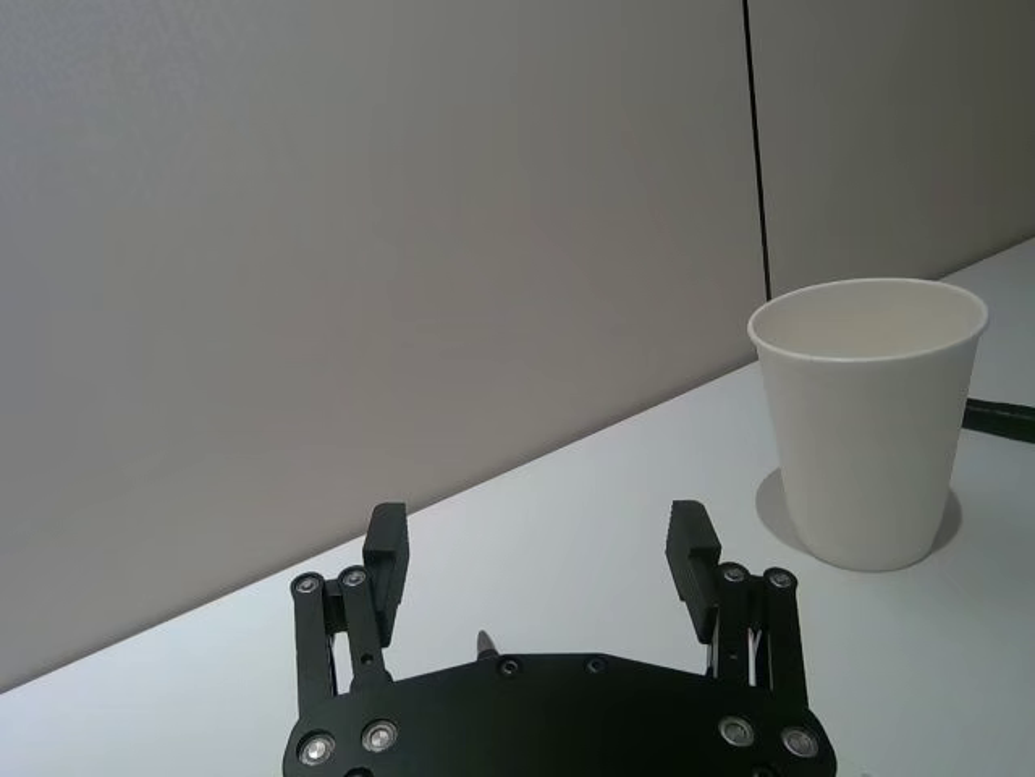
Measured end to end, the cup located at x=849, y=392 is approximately 131 mm.
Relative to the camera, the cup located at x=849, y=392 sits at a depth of 241 mm.
